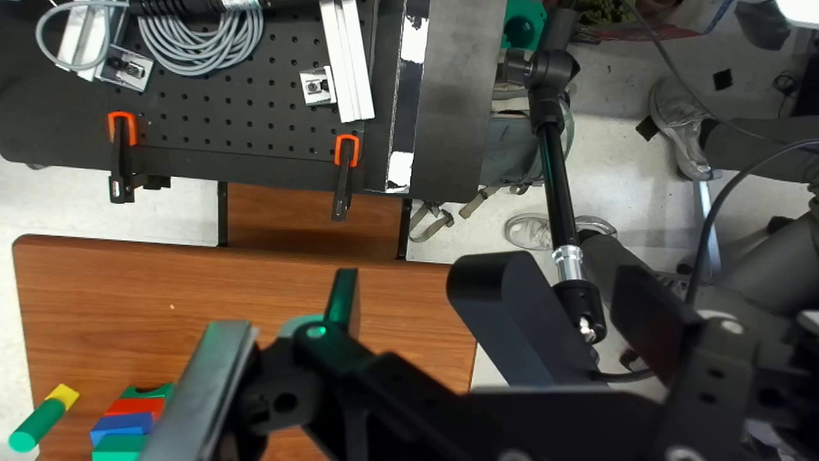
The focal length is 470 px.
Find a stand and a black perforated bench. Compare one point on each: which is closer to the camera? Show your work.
Stand: at (512, 321), depth ≈ 19.7 cm
Black perforated bench: at (256, 115), depth ≈ 56.8 cm
Comparison: 19.7 < 56.8
Answer: stand
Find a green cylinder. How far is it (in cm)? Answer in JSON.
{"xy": [38, 424], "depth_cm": 54.9}
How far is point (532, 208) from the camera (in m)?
1.383
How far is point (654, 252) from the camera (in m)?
1.493
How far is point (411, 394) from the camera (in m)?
0.086
